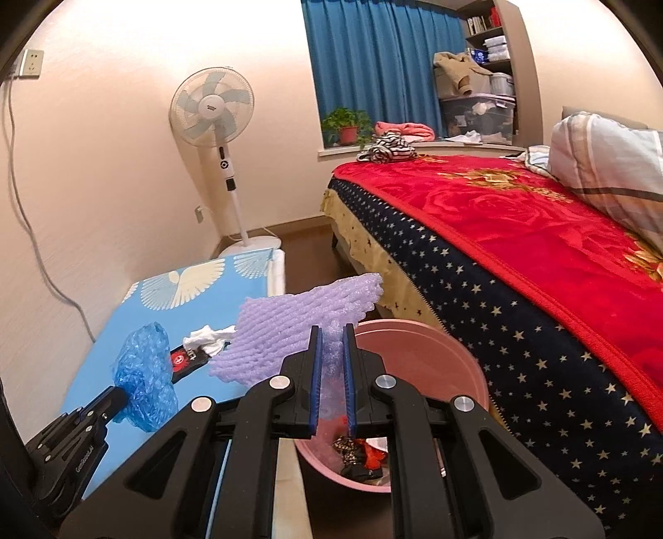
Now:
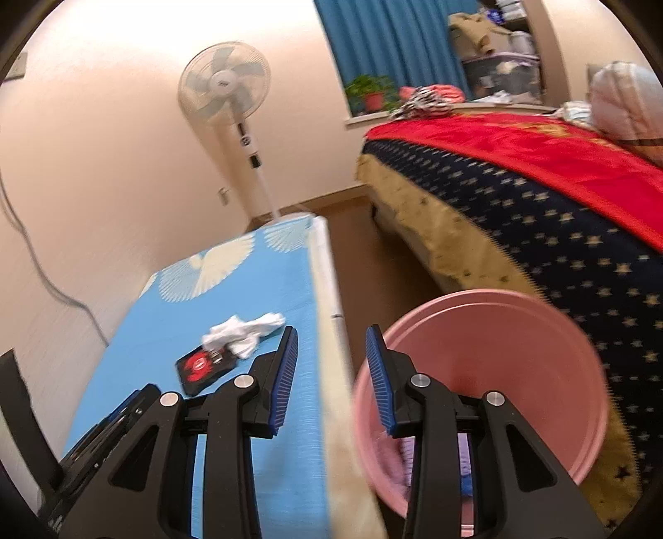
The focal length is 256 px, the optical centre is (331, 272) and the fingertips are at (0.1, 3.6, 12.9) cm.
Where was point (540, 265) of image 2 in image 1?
[442, 303]
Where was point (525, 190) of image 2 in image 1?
[434, 245]
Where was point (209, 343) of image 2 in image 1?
[188, 344]
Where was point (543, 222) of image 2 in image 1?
[443, 271]
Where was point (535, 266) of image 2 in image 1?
[438, 304]
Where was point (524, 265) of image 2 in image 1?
[430, 303]
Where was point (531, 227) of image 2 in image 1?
[436, 274]
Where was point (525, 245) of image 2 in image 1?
[432, 287]
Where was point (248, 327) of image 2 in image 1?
[217, 334]
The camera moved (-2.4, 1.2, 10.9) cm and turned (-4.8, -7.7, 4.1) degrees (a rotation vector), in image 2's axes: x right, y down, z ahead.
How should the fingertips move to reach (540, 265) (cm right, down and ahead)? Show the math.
Match in image 1: (442, 303)
Lens distortion: too large to triangulate
Estimated depth ≈ 20.9 cm
Right of the camera ≈ 23.0 cm
Down from the camera ≈ -0.8 cm
Offset = (right, down, depth) - fingertips = (23.0, -0.8, 20.9) - (0.1, 3.6, 12.9) = (22.9, -4.4, 8.0) cm
Between the fingers? no
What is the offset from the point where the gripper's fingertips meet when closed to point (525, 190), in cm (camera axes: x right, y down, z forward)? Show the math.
Match in image 1: (434, 245)
Lens distortion: too large to triangulate
Estimated depth ≈ 21.2 cm
Right of the camera ≈ 21.7 cm
Down from the camera ≈ -9.2 cm
Offset = (right, down, depth) - fingertips = (21.7, -9.2, 21.2) - (0.1, 3.6, 12.9) = (21.6, -12.8, 8.3) cm
Between the fingers? no
